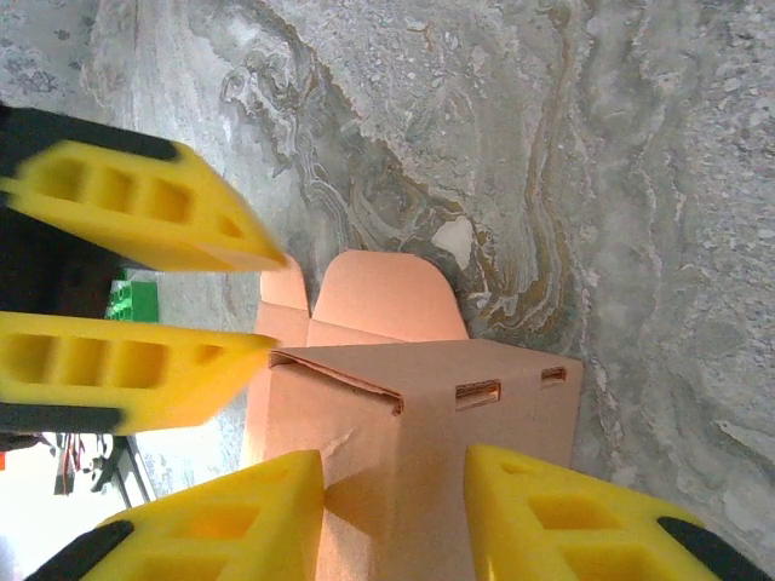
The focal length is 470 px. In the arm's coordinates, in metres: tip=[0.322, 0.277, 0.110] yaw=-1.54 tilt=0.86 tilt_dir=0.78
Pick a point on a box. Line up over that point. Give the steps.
Box: at (412, 425)
Spot straight below the gripper: (394, 470)
Error right in the picture: about 0.005 m
Error up in the picture: about 0.009 m
Picture right, in the arm's axes = (cos(yaw), sin(yaw)) = (cos(-1.54), sin(-1.54)) = (0.031, -1.000)
Picture up, in the arm's axes = (-sin(yaw), cos(yaw)) = (1.000, 0.031)
Move = error right * picture right + error up * picture up = 0.005 * (0.031, -1.000) + 0.009 * (1.000, 0.031) = (0.009, -0.005) m
Target = tip + move = (0.322, 0.277) + (0.009, -0.005) = (0.331, 0.272) m
Length of the move = sqrt(0.009^2 + (-0.005)^2) = 0.010 m
Already lined up (within 0.02 m)? 0.010 < 0.02, so yes
